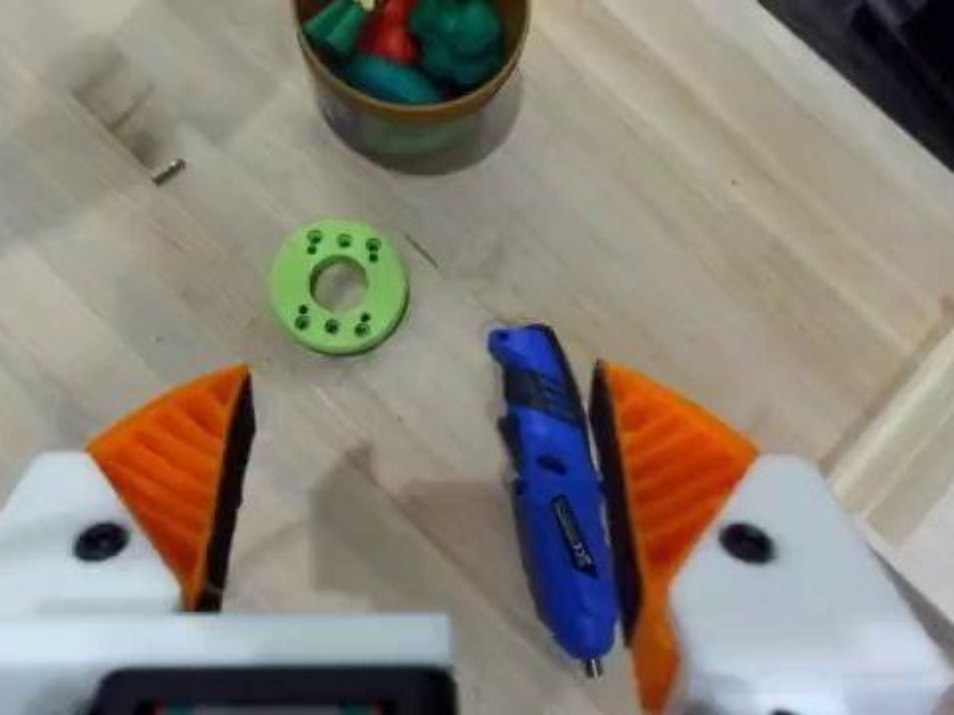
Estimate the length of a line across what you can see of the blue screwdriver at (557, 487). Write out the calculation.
True size ≈ 21.7 cm
Endpoints: (531, 325), (589, 674)
Size in the image = √((589 - 531)² + (674 - 325)²) = 354 px
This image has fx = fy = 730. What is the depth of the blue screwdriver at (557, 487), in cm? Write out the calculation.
Distance = focal length × true size / size in the image = 730 × 21.7 / 354 = 44.7 cm
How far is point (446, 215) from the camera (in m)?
0.50
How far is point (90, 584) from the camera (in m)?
0.12
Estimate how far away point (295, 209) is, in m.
0.50
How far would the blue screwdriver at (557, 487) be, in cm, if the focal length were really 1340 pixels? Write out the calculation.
Distance = focal length × true size / size in the image = 1340 × 21.7 / 354 = 82.1 cm
